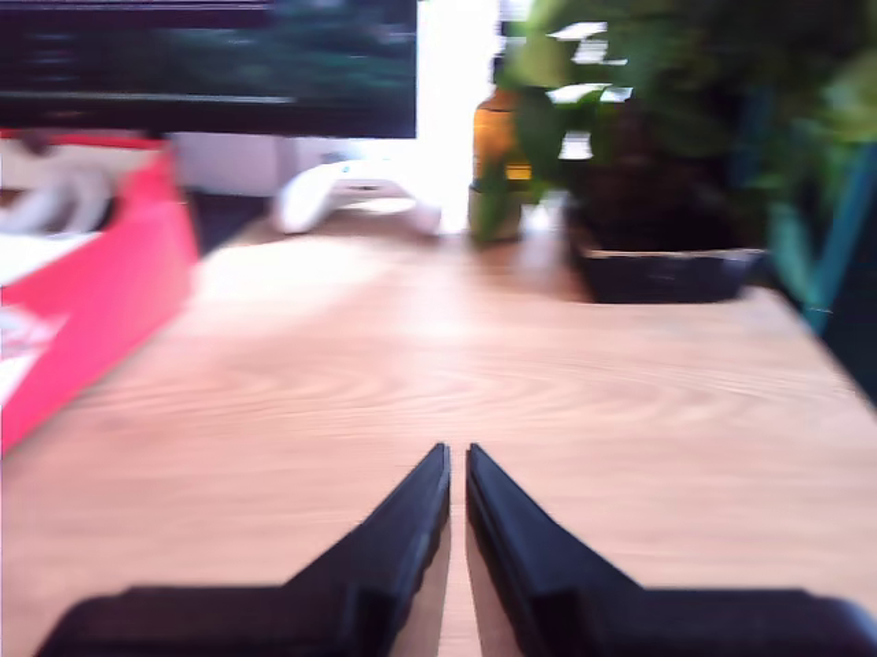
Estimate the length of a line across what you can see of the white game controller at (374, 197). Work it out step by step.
Physical size ≈ 14.5 cm
Opposite edges: (277, 196), (435, 198)
Size in pixels = sqrt((435 - 277)^2 + (198 - 196)^2) = 158 px
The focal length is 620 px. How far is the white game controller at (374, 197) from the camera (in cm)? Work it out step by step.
Depth = focal length * physical size / size in pixels = 620 * 14.5 / 158 = 56.9 cm
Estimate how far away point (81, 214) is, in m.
0.38
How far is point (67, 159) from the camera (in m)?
0.41
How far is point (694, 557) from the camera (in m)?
0.27
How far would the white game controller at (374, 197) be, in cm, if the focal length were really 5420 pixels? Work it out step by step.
Depth = focal length * physical size / size in pixels = 5420 * 14.5 / 158 = 497.4 cm
